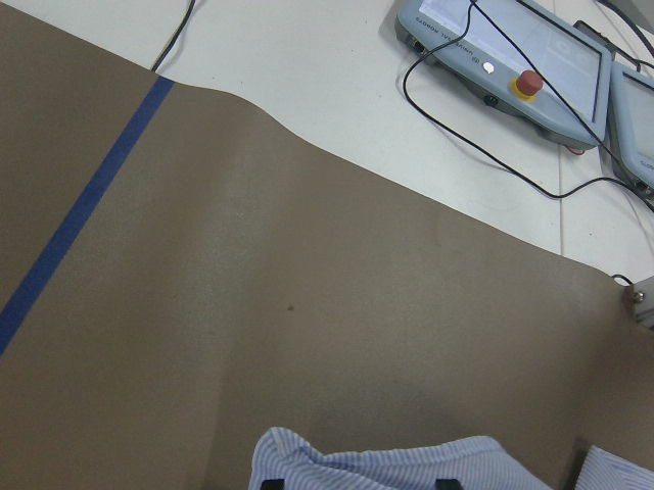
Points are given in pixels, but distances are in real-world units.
Measured point to point, the spot at (427,339) and the spot at (71,71) are 264 mm apart.
In the depth comparison of the spot at (71,71) and the spot at (531,45), the closer one is the spot at (71,71).
The spot at (446,262) and the spot at (384,337) are 74 mm apart.
The range from the camera to the spot at (384,337) is 275 mm.
The camera is separated from the spot at (446,262) by 316 mm.
